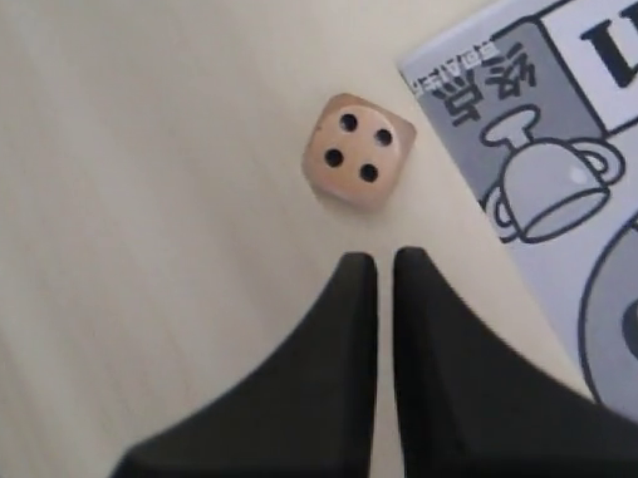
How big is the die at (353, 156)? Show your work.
Real size ≈ 3.0 cm
Edge pixels: (336, 196), (377, 105)
Apparent size = √((377 − 336)² + (196 − 105)²) = 100 px
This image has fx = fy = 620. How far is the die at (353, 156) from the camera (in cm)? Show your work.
Depth = focal length × real size ÷ apparent size = 620 × 3.0 ÷ 100 = 18.6 cm
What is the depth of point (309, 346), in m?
0.080
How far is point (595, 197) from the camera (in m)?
0.207
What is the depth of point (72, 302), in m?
0.218
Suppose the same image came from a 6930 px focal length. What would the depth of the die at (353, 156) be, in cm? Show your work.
Depth = focal length × real size ÷ apparent size = 6930 × 3.0 ÷ 100 = 207.9 cm
